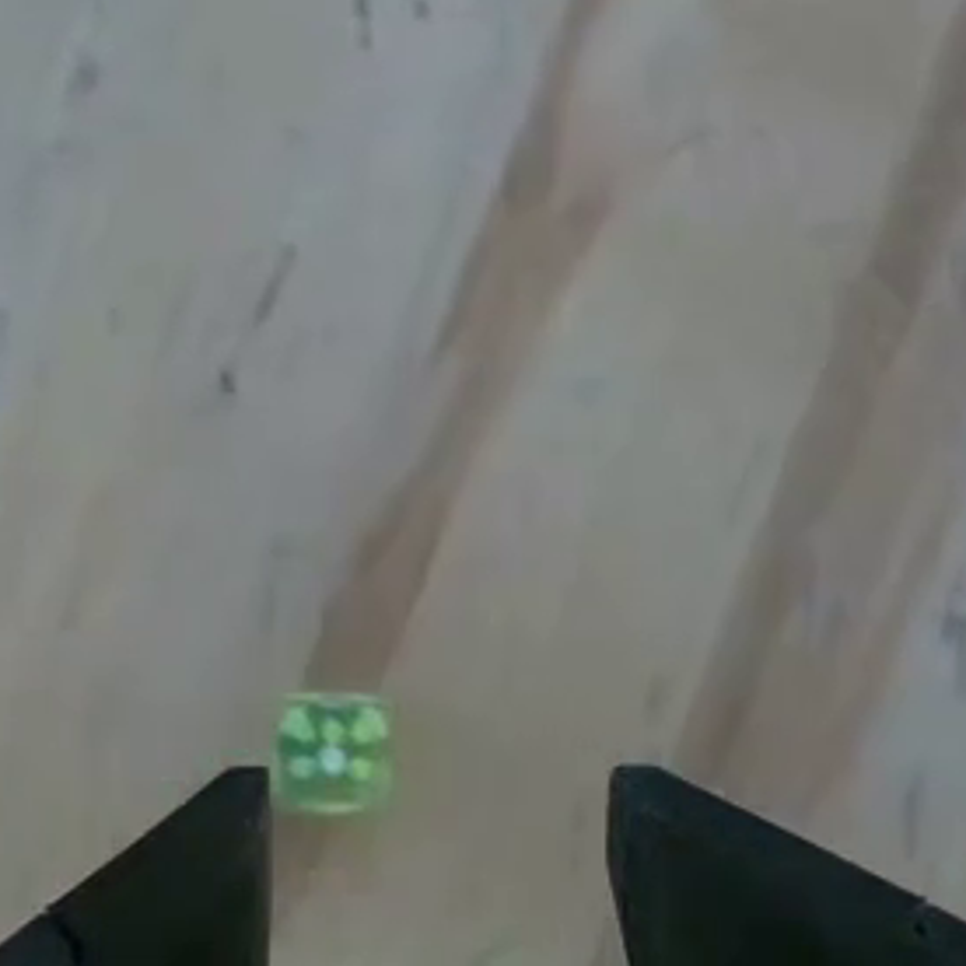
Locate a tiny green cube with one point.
x=327, y=754

